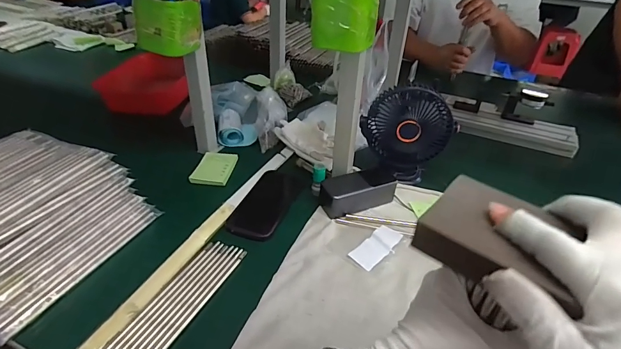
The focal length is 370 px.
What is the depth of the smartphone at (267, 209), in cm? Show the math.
Edges: (285, 172), (243, 237)
True size across the line of sight: about 13.4 cm
Size in the image = sqrt((285 - 243)^2 + (237 - 172)^2) = 77 px
Depth = focal length * true size / size in the image = 370 * 13.4 / 77 = 64.4 cm
